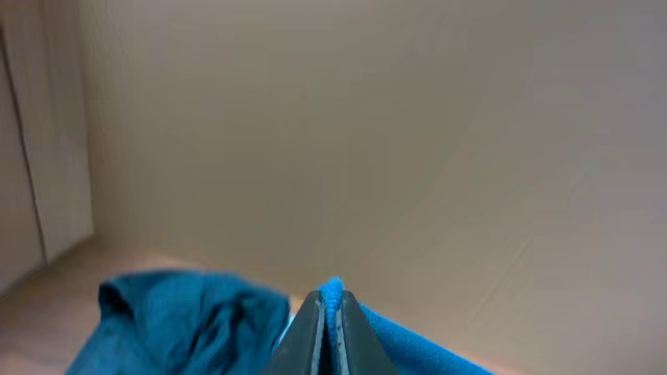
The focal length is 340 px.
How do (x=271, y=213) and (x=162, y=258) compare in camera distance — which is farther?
(x=162, y=258)

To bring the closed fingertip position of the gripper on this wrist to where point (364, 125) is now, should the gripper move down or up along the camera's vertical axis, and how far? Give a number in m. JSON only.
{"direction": "up", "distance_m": 0.133}

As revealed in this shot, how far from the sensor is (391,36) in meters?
0.472

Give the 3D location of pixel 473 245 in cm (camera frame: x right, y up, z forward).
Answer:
(24.4, -10.0, 59.1)

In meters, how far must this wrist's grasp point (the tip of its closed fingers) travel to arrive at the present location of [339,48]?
0.462

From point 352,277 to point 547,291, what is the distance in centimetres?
35.4

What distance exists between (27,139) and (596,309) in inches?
39.84

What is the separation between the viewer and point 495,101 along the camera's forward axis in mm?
484

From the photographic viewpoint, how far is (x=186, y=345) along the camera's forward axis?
1.584 feet

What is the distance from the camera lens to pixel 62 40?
21.14 inches

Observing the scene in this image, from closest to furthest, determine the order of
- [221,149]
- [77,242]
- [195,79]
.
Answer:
1. [195,79]
2. [221,149]
3. [77,242]

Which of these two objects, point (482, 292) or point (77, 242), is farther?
point (77, 242)

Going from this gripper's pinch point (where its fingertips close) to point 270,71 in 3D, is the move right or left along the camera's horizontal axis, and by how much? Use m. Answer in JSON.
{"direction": "left", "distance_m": 0.099}

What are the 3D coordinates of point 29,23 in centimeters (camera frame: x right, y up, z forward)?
(-44.2, 24.0, 48.7)

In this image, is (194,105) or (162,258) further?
(162,258)

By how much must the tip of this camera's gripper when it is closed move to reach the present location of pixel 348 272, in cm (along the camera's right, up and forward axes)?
(2.9, -13.1, 56.8)

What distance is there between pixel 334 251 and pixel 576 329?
479mm

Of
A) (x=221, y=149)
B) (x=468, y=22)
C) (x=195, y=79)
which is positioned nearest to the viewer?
(x=468, y=22)

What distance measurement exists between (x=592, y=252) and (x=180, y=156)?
2.417ft

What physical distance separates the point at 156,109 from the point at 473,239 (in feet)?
1.965

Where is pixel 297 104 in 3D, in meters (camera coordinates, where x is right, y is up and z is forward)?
(-0.059, 0.134, 0.540)

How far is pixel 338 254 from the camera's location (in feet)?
2.130

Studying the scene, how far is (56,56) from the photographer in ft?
1.766

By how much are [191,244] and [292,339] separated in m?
0.710

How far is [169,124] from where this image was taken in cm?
59.9

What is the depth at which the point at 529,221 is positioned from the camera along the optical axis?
55.5cm

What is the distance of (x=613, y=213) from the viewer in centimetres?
52.5
